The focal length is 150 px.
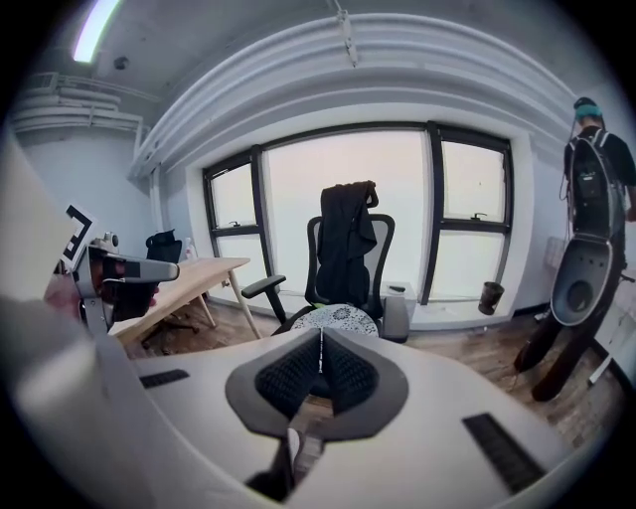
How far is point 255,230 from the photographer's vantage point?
1599 millimetres

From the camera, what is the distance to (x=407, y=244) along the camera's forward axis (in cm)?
124.8

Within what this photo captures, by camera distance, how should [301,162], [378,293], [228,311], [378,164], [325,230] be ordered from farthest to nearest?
[228,311] > [301,162] > [378,164] > [325,230] > [378,293]

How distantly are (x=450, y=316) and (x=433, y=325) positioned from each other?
8.35 inches

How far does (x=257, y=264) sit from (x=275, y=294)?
118.7 cm

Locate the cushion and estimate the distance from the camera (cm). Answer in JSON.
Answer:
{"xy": [336, 319], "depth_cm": 73.7}

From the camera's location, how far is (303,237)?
1537 mm

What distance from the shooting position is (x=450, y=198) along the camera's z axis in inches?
40.03

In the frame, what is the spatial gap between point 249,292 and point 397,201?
130.2 centimetres

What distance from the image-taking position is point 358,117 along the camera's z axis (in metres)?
0.957

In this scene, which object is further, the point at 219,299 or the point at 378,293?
the point at 219,299

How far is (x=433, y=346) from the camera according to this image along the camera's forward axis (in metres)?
0.920

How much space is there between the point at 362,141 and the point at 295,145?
0.644 meters

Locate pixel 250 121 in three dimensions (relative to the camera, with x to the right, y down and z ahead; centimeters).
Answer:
(-61.4, -119.5, 101.3)

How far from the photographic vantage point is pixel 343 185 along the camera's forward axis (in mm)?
913

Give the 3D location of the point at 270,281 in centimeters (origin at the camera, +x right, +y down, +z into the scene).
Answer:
(-23.3, 12.8, 69.4)

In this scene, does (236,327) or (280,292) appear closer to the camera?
(236,327)

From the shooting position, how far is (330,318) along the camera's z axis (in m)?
0.752
